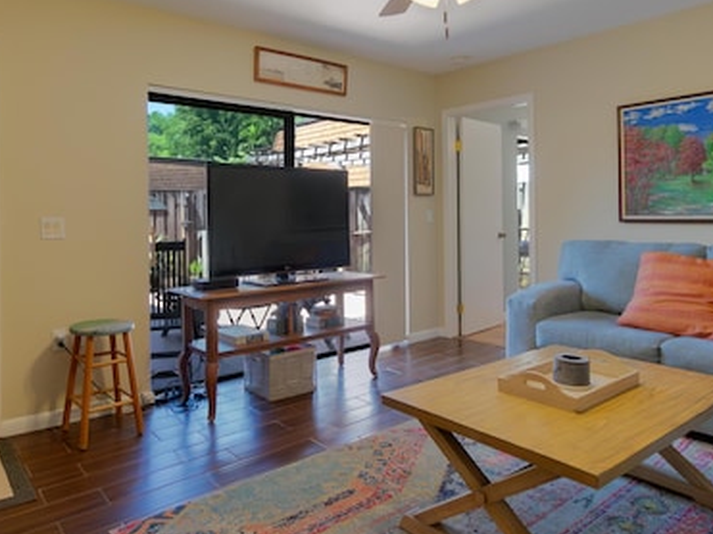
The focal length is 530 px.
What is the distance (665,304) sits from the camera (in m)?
3.04

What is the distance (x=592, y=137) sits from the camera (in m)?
3.93

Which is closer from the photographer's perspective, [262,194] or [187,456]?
[187,456]

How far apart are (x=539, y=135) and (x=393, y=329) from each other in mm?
1971

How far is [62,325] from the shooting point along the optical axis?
2854 mm

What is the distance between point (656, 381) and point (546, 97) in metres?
2.69

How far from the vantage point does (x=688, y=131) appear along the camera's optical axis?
3.49m

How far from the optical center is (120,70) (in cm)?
293

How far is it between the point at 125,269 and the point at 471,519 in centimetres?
225

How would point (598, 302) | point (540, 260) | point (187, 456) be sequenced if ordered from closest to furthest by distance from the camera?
point (187, 456), point (598, 302), point (540, 260)

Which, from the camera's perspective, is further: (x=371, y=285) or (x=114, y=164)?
(x=371, y=285)

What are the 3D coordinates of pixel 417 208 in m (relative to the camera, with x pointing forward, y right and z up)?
(4.74, 0.53, 0.54)

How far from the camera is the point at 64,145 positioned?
2770 millimetres

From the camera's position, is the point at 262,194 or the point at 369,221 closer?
the point at 262,194

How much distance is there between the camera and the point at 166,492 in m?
2.22

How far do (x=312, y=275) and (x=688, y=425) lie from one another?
8.16ft

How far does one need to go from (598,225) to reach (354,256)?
2.01m

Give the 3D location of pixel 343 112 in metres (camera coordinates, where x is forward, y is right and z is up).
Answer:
(4.12, -0.12, 1.25)

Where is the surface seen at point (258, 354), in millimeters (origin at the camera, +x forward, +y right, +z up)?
(3349, -633, -542)

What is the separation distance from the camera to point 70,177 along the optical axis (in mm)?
2810

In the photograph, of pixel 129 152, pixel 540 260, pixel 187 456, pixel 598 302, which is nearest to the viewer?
pixel 187 456

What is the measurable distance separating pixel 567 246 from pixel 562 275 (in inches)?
8.2

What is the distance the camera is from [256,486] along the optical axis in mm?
2276
